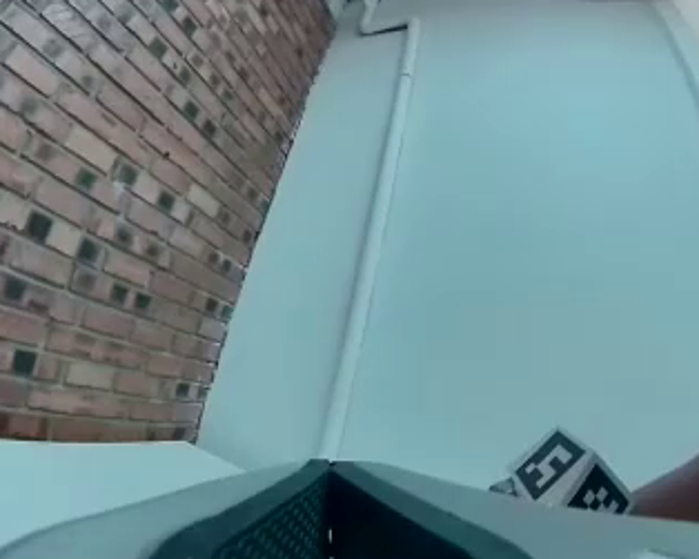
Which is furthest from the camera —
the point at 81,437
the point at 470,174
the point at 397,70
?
the point at 397,70

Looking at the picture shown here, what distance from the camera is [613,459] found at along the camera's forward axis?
20.00 inches

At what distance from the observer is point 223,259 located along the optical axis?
35.26 inches

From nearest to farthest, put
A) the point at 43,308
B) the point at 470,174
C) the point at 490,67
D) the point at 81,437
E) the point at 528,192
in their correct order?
the point at 43,308 → the point at 81,437 → the point at 528,192 → the point at 470,174 → the point at 490,67

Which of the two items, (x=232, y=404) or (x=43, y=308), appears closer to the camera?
(x=43, y=308)

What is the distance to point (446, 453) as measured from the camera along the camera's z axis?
2.066 ft

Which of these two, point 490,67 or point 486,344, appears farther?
point 490,67

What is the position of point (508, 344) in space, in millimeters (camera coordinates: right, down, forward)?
(335, 133, 668)

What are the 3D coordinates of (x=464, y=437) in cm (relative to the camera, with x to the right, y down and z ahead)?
(23.8, 31.9, 63.0)

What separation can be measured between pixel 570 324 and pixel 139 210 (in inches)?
37.23

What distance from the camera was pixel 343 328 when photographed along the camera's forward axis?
80.7cm

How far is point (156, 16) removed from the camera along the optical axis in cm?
58.7

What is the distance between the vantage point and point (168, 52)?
2.091ft

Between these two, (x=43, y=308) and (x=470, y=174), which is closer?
(x=43, y=308)

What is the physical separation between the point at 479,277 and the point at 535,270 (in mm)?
124

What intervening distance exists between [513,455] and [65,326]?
90.7 centimetres

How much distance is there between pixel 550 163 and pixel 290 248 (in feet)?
2.411

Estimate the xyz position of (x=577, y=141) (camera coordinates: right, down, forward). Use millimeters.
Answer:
(600, -365, 771)

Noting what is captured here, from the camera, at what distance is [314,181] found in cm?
102.1

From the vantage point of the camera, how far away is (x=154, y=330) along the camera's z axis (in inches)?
27.66

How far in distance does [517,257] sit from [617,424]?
407mm

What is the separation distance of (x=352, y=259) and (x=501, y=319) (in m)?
0.391

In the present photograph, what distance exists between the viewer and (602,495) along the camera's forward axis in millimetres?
176
